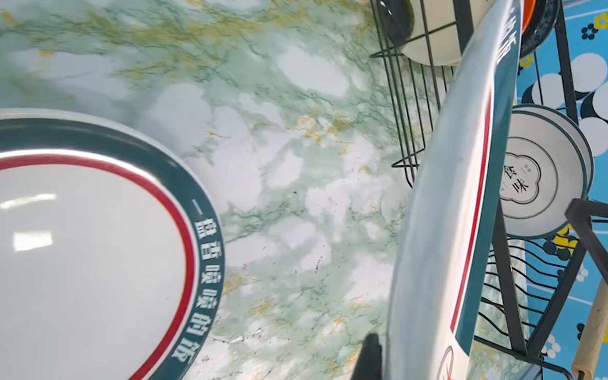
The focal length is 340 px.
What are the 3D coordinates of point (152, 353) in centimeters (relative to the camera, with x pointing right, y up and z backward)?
(-9.1, -9.5, -25.4)

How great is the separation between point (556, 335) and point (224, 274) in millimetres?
783

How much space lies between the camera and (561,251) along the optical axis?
0.657 metres

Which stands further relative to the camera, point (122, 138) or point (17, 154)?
point (122, 138)

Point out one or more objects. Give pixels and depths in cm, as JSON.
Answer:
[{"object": "matching plate", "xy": [27, 284], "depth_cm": 23.2}]

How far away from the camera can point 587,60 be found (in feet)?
1.968

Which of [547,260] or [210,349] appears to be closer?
[210,349]

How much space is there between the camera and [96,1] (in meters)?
0.248

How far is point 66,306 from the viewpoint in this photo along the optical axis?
0.242 meters

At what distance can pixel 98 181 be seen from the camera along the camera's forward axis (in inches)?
9.44

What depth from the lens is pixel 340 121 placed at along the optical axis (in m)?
0.369

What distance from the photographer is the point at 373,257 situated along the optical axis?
39.7cm

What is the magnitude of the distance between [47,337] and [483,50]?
0.875ft

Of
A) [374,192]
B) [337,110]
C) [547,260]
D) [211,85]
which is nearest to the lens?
[211,85]

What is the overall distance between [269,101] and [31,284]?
189 millimetres

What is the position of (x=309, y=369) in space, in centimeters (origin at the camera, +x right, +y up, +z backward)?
(1.0, -15.7, -34.6)

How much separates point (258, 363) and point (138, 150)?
187mm

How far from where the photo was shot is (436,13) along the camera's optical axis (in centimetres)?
35.2
